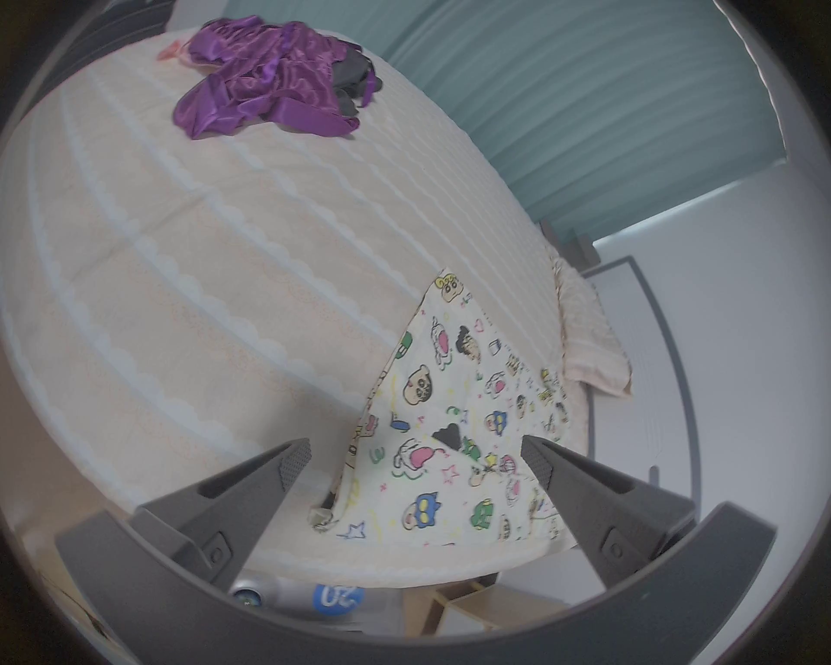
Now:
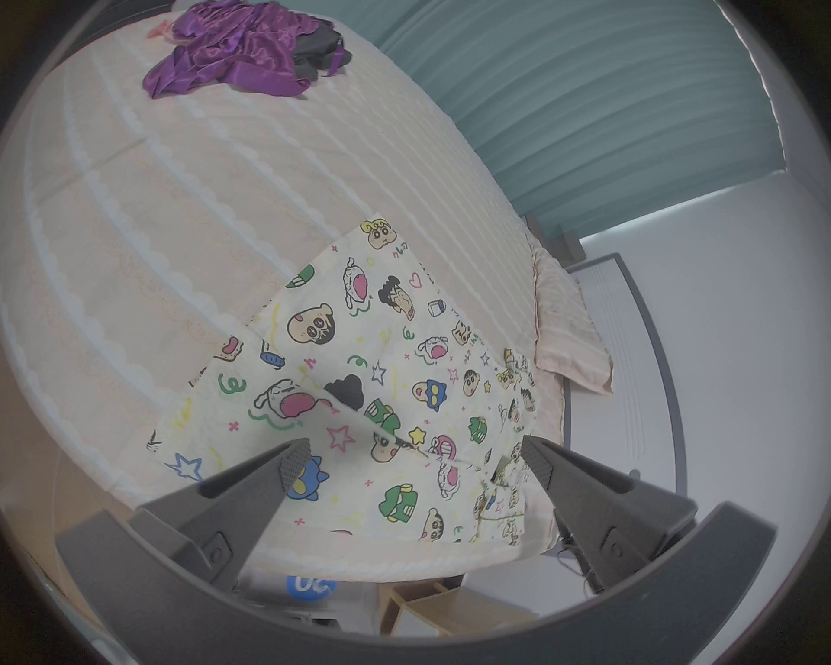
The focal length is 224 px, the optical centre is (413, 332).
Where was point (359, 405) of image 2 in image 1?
[459, 445]
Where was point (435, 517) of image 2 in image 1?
[505, 521]
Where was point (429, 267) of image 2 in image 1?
[484, 308]
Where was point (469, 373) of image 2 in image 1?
[519, 398]
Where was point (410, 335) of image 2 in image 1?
[480, 376]
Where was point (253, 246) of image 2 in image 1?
[359, 321]
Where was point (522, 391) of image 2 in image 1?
[557, 405]
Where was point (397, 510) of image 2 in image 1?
[481, 520]
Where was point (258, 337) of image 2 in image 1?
[387, 410]
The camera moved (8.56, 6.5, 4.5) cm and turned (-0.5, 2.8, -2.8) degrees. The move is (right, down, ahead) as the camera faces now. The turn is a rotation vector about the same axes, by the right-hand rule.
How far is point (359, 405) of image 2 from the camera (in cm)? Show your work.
Match in image 1: (459, 445)
Lens distortion: too large to triangulate
Estimated depth ~ 20.3 cm
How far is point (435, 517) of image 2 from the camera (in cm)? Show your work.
Match in image 1: (505, 521)
Lens distortion: too large to triangulate
Estimated depth ~ 22.9 cm
